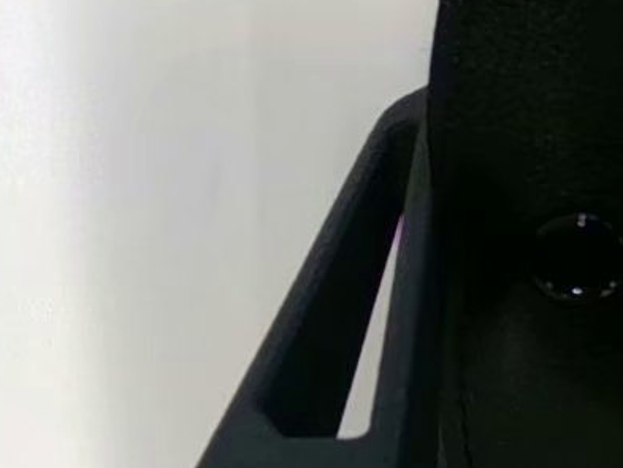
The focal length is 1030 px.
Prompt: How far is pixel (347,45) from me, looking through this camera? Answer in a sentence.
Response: In this image, the depth of pixel (347,45) is roughly 6.0 inches.

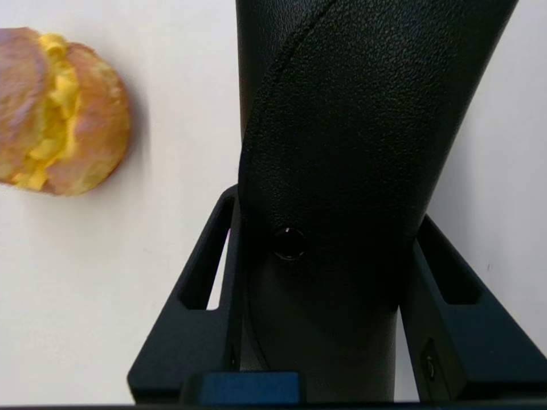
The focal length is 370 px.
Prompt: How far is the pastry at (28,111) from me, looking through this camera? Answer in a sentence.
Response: In this image, the depth of the pastry at (28,111) is roughly 5.8 inches.

